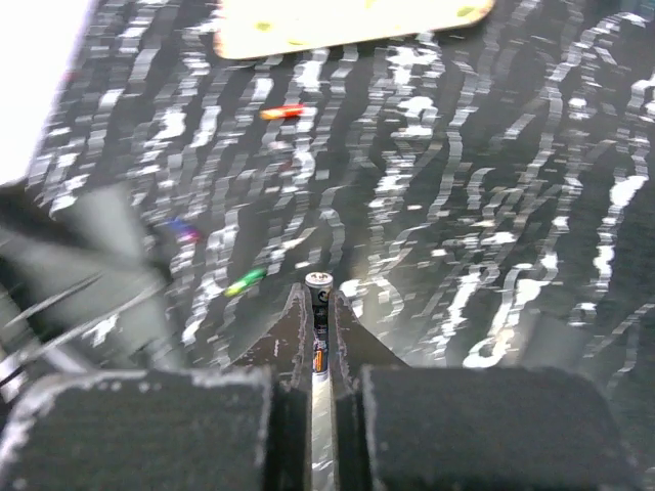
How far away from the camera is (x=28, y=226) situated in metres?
0.245

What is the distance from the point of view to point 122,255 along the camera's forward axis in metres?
0.231

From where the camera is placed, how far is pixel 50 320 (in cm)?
23.2

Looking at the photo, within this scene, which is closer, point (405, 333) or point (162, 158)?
point (405, 333)

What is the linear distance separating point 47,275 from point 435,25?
1.261 ft

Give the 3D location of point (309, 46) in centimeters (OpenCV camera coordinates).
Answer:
(-2.4, -22.1, 43.4)

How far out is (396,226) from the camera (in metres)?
0.383

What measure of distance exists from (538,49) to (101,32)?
1.897ft

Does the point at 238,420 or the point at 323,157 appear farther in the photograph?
the point at 323,157

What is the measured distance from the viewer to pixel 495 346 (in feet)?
1.113

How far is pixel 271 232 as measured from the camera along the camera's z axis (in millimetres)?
430

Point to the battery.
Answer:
[318,281]

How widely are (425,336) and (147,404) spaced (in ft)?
1.146

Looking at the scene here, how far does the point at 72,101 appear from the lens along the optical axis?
1.891ft

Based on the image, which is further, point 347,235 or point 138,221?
point 347,235

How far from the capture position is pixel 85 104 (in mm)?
564

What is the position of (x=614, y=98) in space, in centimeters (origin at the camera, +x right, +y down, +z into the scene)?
(23.6, -12.6, 33.0)

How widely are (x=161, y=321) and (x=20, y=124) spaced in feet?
1.793
